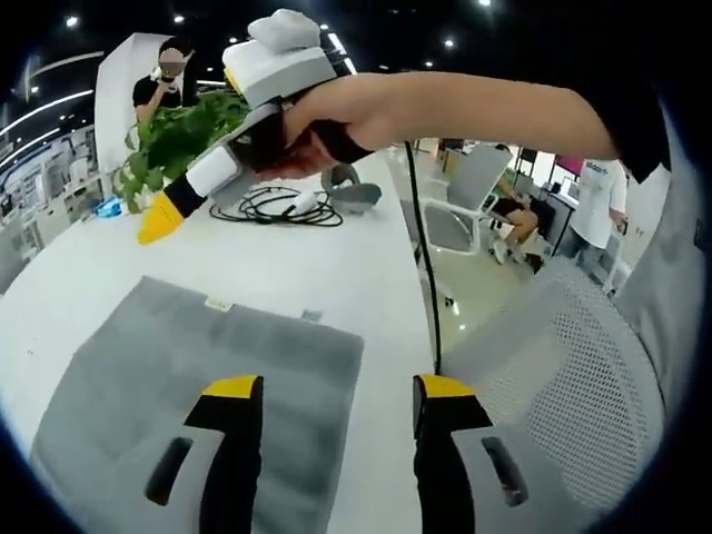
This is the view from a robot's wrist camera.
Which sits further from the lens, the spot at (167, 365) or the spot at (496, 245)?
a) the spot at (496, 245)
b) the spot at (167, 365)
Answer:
a
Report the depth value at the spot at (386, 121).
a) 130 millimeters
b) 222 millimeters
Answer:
a
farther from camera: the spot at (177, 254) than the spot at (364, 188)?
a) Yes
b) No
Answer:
b
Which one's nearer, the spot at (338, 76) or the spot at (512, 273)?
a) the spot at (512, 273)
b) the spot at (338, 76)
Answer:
b
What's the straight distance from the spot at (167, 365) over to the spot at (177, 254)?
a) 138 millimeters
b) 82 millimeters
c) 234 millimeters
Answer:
c
